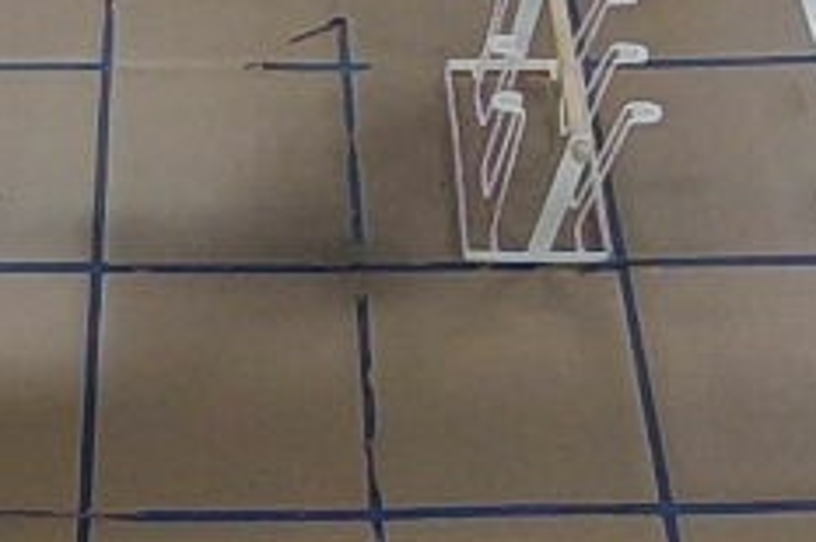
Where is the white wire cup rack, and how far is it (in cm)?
(534, 155), 122.8 cm
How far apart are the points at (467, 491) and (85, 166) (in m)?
0.474
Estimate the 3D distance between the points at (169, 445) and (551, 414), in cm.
32.7
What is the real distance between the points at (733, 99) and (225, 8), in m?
0.514
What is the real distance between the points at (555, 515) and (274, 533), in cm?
23.0
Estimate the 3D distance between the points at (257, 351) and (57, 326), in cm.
17.8
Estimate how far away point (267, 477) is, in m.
1.079
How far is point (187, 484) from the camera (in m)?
1.074
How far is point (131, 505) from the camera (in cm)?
106.5
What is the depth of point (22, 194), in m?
1.222
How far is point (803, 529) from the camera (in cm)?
104.6
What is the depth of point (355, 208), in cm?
121.0
